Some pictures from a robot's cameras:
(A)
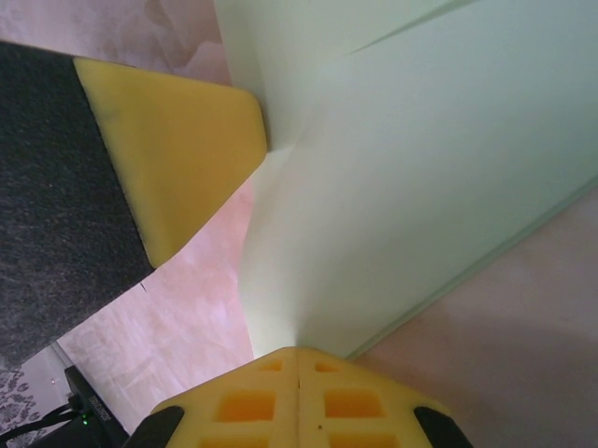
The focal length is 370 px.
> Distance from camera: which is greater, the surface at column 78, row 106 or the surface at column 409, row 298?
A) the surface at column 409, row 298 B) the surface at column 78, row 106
A) the surface at column 409, row 298
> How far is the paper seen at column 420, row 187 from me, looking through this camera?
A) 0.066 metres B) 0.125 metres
A) 0.066 metres
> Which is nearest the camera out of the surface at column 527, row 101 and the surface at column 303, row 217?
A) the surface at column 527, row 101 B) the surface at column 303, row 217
A) the surface at column 527, row 101
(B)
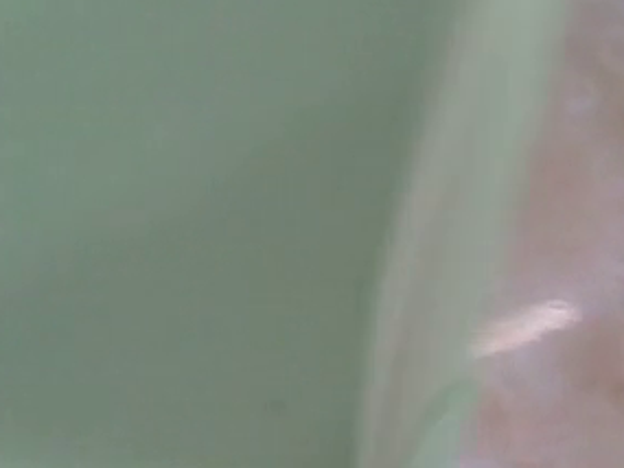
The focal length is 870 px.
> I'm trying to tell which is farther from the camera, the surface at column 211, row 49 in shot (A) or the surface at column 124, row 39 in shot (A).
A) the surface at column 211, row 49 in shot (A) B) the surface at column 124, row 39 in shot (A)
B) the surface at column 124, row 39 in shot (A)
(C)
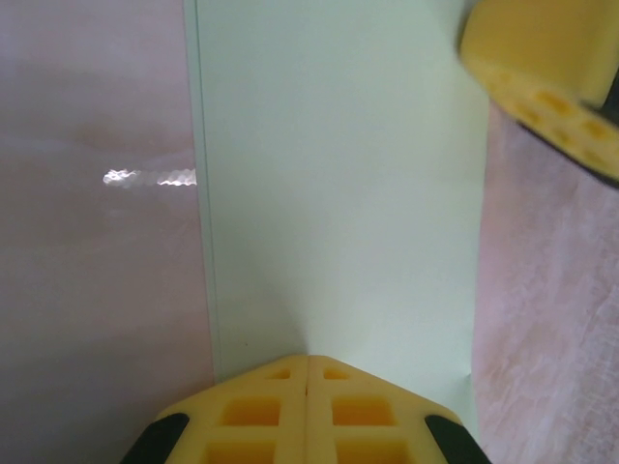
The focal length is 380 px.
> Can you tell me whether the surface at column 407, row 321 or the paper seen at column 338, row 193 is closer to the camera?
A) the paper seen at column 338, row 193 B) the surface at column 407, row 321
A) the paper seen at column 338, row 193
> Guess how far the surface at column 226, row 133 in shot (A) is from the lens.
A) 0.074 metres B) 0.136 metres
A) 0.074 metres
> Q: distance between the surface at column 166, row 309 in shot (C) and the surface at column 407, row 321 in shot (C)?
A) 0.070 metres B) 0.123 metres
A) 0.070 metres
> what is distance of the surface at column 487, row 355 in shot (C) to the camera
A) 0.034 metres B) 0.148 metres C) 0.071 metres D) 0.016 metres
B) 0.148 metres
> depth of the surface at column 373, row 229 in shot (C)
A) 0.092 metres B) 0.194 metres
A) 0.092 metres
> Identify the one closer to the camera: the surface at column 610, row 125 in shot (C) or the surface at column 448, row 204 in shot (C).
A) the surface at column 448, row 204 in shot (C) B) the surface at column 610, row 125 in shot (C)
B) the surface at column 610, row 125 in shot (C)
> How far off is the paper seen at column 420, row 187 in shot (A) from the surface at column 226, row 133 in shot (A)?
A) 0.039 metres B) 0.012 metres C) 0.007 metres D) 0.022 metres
A) 0.039 metres
